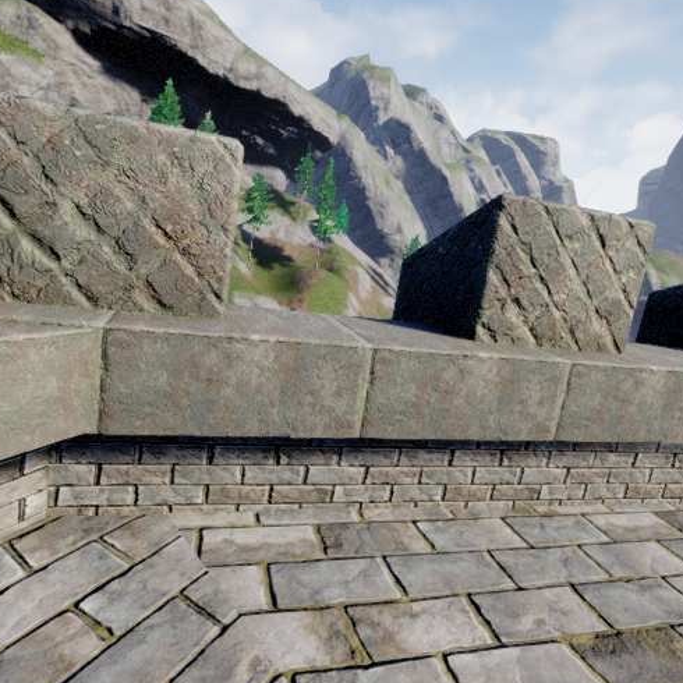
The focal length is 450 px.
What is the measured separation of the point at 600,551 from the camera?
283cm

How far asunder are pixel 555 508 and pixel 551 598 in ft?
3.32

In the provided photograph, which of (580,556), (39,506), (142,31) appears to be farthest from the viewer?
(142,31)

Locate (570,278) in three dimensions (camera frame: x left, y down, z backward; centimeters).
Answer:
(-158, -45, -319)

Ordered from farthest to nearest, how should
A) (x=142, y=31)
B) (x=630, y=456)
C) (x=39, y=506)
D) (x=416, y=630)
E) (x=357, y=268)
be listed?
(x=357, y=268)
(x=142, y=31)
(x=630, y=456)
(x=39, y=506)
(x=416, y=630)

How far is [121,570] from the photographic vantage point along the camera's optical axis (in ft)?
6.64

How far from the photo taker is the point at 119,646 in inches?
65.5

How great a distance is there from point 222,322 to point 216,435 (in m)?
0.60

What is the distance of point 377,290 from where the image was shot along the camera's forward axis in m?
76.0

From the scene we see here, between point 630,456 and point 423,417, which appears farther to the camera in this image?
point 630,456

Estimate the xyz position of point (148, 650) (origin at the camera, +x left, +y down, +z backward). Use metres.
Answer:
(0.71, 1.13, -1.67)

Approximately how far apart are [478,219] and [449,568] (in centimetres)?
213

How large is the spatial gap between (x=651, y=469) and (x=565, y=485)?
75cm

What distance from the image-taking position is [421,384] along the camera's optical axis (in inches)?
102

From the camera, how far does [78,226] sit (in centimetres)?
214

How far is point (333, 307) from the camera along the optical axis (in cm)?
6213

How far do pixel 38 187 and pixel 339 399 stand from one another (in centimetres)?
185

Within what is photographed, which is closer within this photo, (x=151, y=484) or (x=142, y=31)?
(x=151, y=484)

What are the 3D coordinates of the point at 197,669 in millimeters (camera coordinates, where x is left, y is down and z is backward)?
(522, 1171, -1641)

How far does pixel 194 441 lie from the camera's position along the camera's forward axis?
2393mm

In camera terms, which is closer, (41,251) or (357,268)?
(41,251)

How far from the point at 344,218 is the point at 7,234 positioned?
79.0 meters

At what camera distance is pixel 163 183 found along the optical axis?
2.21 m
